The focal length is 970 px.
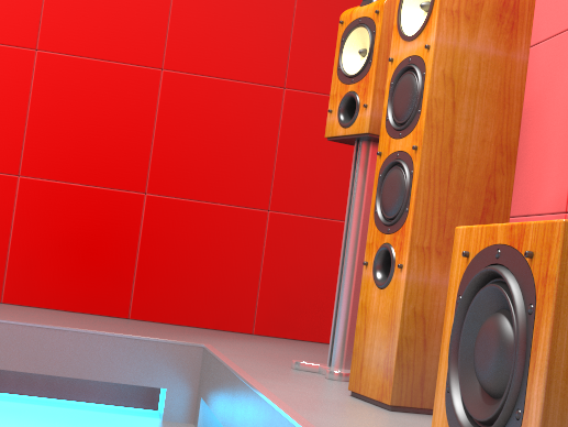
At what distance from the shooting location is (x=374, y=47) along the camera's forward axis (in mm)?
2589

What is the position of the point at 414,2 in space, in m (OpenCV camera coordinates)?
(0.29, -0.47, 2.21)

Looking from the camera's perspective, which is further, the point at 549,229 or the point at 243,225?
the point at 243,225

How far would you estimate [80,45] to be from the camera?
3806 millimetres

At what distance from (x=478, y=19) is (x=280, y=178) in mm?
1900

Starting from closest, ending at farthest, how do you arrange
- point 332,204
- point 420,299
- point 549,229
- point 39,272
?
1. point 549,229
2. point 420,299
3. point 39,272
4. point 332,204

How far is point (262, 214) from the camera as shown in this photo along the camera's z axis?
3.92 m

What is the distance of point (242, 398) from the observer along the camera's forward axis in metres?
2.24

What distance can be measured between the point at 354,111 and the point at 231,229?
131 cm

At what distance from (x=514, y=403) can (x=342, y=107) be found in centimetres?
150

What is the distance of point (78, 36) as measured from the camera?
3806mm

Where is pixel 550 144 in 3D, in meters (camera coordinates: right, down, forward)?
(0.71, -0.18, 2.69)

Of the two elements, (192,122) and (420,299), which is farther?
(192,122)

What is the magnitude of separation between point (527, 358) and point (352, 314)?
1.37 meters

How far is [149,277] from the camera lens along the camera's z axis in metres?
3.82

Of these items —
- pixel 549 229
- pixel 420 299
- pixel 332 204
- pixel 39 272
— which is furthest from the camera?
pixel 332 204

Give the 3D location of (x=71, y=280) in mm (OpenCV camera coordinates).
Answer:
(-830, 261, 3764)

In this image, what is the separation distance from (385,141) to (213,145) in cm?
175

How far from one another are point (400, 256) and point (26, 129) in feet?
7.00

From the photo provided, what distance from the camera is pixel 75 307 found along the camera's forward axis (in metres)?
3.76

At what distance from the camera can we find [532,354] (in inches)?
49.3

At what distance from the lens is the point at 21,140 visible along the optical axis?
3.75 m

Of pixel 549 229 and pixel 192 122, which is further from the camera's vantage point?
pixel 192 122
